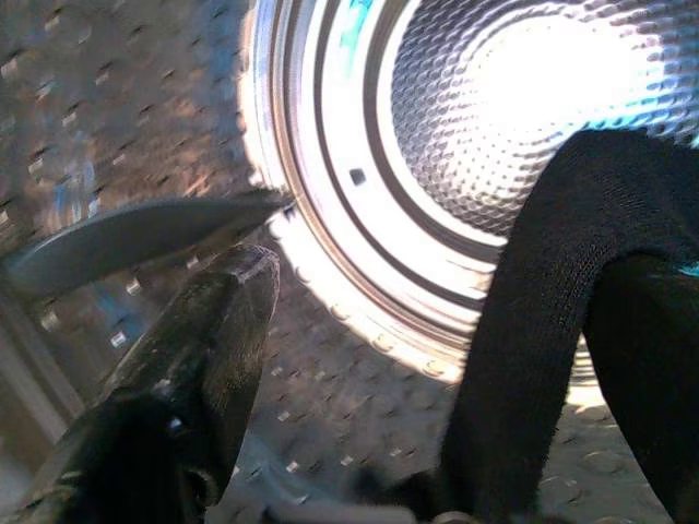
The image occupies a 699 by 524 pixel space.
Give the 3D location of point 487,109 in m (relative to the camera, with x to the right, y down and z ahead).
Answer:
(0.147, -0.157, 0.472)

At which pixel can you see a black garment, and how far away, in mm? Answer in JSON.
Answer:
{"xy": [557, 295], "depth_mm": 81}

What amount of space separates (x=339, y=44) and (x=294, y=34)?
0.049 m

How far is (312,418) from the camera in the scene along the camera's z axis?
426 millimetres

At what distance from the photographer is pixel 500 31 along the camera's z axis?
0.448 m

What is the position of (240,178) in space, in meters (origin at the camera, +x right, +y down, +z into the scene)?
(-0.122, -0.086, 0.488)

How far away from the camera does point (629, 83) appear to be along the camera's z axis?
0.419 meters

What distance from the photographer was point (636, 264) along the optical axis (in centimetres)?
7.5

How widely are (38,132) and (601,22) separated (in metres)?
0.487

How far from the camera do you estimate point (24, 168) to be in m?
0.281

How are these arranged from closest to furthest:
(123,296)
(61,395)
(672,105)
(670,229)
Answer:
(670,229) → (61,395) → (123,296) → (672,105)

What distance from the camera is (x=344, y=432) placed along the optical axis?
42.7 cm

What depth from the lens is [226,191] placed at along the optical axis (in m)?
0.478

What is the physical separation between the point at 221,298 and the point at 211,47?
1.426 ft

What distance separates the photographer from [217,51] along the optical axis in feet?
1.432

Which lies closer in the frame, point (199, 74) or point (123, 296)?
point (123, 296)

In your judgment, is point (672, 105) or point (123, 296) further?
point (672, 105)

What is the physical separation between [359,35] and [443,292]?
0.983ft
